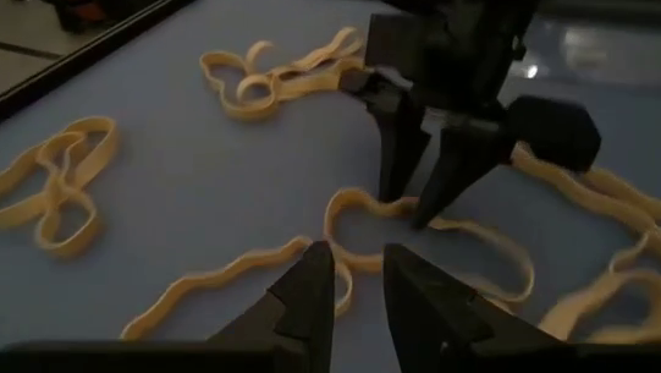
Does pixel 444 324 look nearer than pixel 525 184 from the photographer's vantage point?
Yes

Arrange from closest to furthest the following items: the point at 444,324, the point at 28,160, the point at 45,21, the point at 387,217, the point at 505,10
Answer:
the point at 444,324, the point at 505,10, the point at 387,217, the point at 28,160, the point at 45,21

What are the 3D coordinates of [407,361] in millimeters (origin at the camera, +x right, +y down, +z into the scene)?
(17, 38, 84)

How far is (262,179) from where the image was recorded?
0.346 metres

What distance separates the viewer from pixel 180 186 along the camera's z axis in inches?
13.65

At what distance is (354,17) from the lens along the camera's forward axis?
55.9 centimetres

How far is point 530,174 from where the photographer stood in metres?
0.328

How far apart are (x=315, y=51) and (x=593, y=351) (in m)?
0.479

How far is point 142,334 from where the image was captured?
0.819 feet

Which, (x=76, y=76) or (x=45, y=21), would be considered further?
(x=45, y=21)

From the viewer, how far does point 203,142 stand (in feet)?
1.270

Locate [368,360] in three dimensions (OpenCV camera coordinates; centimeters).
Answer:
(2.3, 10.4, 23.4)

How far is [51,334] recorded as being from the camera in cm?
25.6

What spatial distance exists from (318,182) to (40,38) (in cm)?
312.9

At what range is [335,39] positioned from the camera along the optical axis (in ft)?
1.585

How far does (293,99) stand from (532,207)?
254 millimetres

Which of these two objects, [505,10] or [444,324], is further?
[505,10]

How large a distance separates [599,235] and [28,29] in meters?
3.523

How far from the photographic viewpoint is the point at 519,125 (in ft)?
0.750

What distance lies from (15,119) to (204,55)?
223mm

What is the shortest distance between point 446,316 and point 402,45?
20.1 centimetres

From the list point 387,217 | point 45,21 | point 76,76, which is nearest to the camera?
point 387,217

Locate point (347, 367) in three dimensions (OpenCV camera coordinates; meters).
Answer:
(0.010, 0.107, 0.232)
